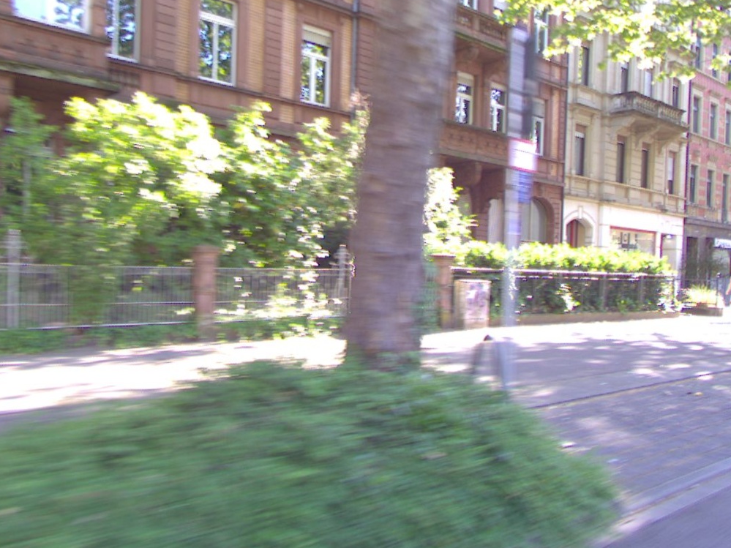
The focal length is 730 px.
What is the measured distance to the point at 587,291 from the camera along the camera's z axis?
2009 cm

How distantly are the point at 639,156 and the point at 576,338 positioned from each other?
72.7ft

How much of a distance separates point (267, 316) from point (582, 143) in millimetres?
22580

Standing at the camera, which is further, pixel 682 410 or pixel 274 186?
pixel 274 186

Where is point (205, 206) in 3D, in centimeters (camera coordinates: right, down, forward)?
(-281, -113, 1252)

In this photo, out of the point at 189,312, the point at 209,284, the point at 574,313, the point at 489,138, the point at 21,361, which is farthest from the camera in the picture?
the point at 489,138

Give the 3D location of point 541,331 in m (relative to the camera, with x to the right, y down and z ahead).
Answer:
(3.68, 1.16, 15.72)

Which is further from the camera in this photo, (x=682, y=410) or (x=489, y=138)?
(x=489, y=138)

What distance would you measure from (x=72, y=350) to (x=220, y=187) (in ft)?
15.1

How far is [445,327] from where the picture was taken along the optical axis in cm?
1496

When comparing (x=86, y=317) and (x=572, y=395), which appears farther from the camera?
(x=86, y=317)

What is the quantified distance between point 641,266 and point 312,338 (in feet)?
61.0

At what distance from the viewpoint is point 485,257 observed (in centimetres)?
1703

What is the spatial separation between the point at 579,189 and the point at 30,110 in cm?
2289

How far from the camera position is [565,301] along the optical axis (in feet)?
60.9

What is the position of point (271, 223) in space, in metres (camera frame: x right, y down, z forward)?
(-1.63, -0.83, 12.37)

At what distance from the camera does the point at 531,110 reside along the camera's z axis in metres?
4.84

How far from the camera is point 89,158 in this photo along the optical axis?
11.0 metres

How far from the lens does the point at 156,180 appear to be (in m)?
12.5

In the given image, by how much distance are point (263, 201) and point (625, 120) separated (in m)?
24.2

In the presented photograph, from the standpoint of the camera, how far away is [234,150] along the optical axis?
13.0m

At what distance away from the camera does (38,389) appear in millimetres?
6984

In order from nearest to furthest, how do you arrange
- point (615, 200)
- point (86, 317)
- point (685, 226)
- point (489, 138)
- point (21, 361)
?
point (21, 361)
point (86, 317)
point (489, 138)
point (615, 200)
point (685, 226)
